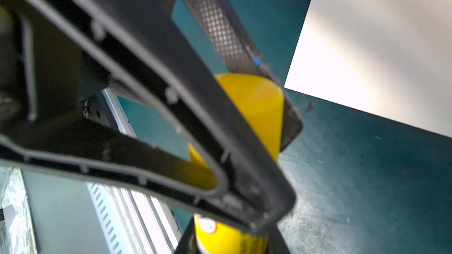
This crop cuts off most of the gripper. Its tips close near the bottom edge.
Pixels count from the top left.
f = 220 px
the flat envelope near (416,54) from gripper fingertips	170mm
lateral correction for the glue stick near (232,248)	Left 2mm
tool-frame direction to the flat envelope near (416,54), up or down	Up
